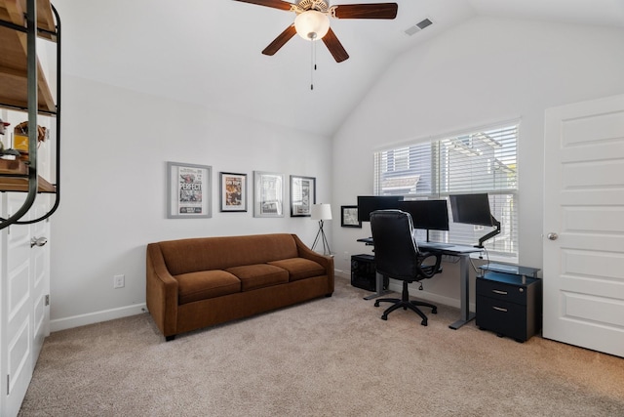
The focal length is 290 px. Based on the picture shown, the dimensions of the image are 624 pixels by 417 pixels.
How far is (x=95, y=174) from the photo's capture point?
3.08 meters

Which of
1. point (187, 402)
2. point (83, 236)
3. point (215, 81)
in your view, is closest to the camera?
point (187, 402)

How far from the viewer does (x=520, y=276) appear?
2812 millimetres

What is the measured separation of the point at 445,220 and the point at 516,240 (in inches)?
28.7

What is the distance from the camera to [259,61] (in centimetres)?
360

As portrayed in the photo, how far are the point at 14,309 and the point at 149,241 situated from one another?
1.81 metres

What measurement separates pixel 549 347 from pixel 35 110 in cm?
364

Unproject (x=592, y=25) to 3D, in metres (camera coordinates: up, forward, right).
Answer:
(1.63, 2.63, 2.51)

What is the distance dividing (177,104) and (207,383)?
310 cm

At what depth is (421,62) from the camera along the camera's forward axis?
3.92 m

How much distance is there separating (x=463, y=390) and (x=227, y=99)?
12.8 ft

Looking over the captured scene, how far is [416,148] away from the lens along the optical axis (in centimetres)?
410

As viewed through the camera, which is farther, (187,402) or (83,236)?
(83,236)

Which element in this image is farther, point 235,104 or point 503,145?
point 235,104

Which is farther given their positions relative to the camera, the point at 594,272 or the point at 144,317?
the point at 144,317

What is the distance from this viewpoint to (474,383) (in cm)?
204

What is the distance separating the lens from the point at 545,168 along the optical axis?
2.72 metres

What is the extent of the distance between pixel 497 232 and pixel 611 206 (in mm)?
878

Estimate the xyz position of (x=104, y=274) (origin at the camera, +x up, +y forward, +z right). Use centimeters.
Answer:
(-71, 315, -223)

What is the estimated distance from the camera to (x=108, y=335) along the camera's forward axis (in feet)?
9.11

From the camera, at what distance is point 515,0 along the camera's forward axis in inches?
109

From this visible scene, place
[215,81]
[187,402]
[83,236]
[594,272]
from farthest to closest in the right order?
[215,81], [83,236], [594,272], [187,402]

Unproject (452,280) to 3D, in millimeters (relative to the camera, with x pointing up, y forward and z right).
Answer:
(-900, 3656, 1758)
